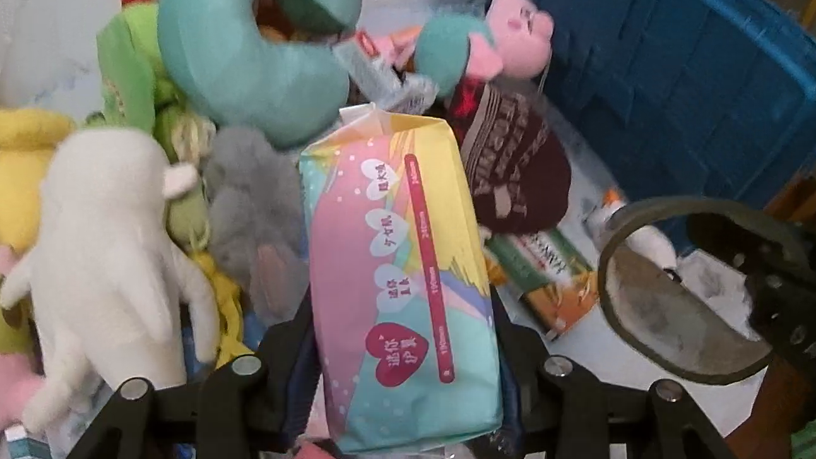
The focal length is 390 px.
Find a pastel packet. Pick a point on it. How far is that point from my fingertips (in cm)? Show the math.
Where the fingertips would meet: pixel (397, 294), depth ≈ 13.1 cm
Pastel packet: pixel (400, 271), depth ≈ 9.1 cm
Forward = object depth − fingertip depth = 9.1 − 13.1 = -4.0 cm
Right of the fingertips ≈ 0.1 cm
Down from the fingertips ≈ -1.6 cm
Distance = √(forward² + right² + down²) = √((-4.0)² + 0.1² + (-1.6)²) = 4.3 cm
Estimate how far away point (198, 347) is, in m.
0.254
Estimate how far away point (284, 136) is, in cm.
37.7
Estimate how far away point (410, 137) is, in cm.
10.0
